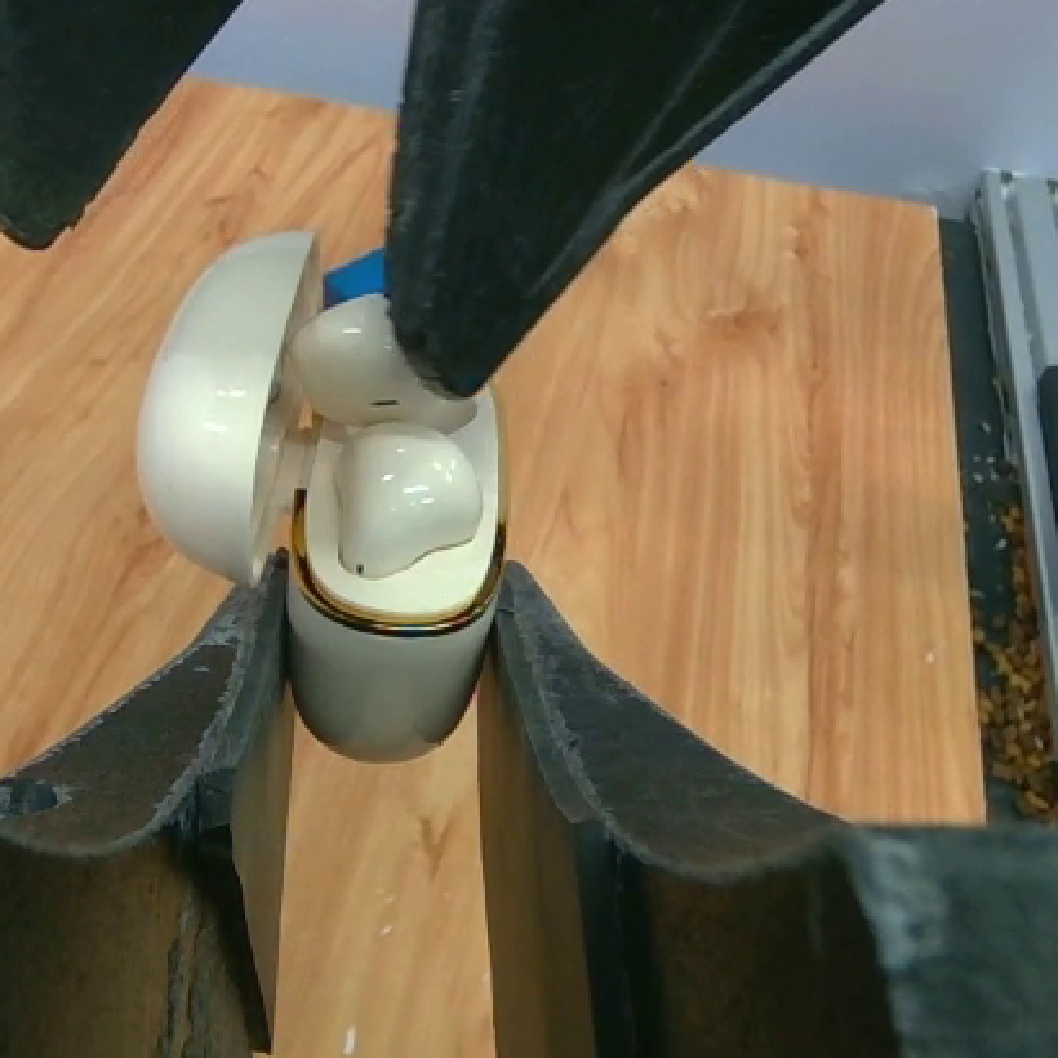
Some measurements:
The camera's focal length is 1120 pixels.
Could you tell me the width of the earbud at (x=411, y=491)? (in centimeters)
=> 1.4 cm
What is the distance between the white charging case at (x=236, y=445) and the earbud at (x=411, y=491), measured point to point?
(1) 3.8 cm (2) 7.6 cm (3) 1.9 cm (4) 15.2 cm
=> (3)
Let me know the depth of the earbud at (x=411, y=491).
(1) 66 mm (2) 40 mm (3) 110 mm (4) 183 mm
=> (3)
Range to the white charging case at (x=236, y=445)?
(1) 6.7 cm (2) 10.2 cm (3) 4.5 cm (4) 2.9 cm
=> (2)
